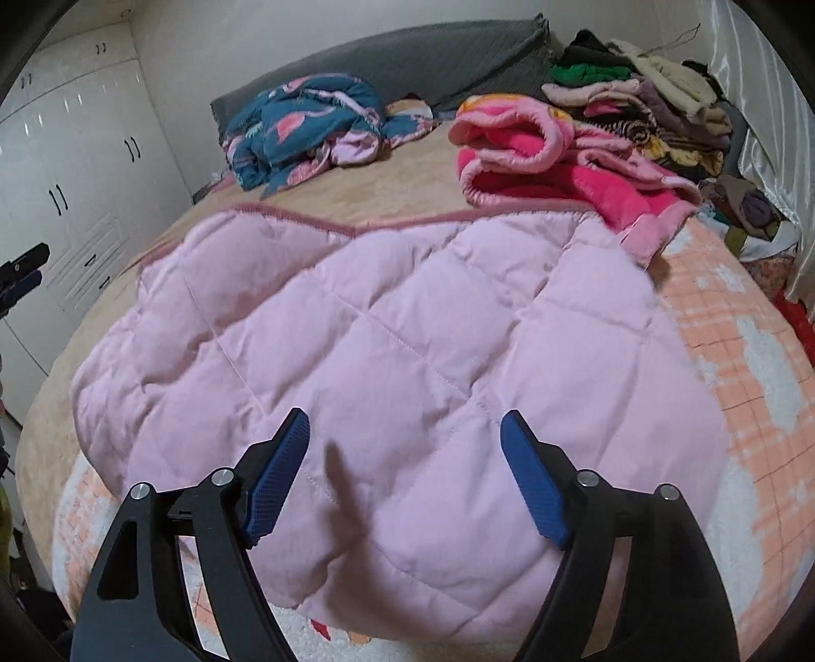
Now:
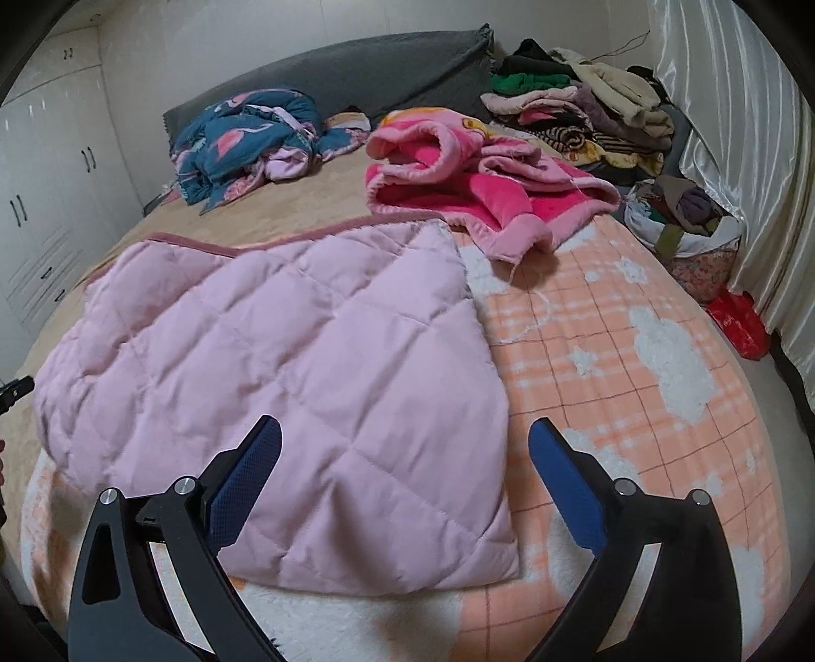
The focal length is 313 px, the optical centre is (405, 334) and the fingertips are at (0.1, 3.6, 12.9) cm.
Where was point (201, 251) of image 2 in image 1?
[309, 227]
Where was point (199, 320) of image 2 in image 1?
[329, 315]
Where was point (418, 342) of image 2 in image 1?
[642, 353]
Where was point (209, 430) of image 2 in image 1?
[379, 477]
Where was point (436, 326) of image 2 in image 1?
[652, 335]
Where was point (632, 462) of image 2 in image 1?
[750, 471]
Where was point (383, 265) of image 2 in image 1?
[555, 260]
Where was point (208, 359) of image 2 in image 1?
[361, 371]
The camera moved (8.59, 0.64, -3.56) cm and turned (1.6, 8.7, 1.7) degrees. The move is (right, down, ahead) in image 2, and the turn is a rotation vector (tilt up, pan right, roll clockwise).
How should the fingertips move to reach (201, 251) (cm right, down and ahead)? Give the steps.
In image 1: (309, 227)
Lens distortion: too large to triangulate
Estimated depth ≈ 24.0 cm
Right of the camera ≈ -19.1 cm
Down from the camera ≈ -7.7 cm
From the fingertips = (right, down, depth) − fingertips = (-19.1, -7.7, 24.0) − (0.1, 3.6, 12.9) = (-19.2, -11.3, 11.1) cm
Between the fingers? no
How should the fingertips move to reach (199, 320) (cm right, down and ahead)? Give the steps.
In image 1: (329, 315)
Lens distortion: too large to triangulate
Estimated depth ≈ 19.7 cm
Right of the camera ≈ -15.4 cm
Down from the camera ≈ -1.1 cm
From the fingertips = (right, down, depth) − fingertips = (-15.4, -1.1, 19.7) − (0.1, 3.6, 12.9) = (-15.5, -4.7, 6.8) cm
Between the fingers? no
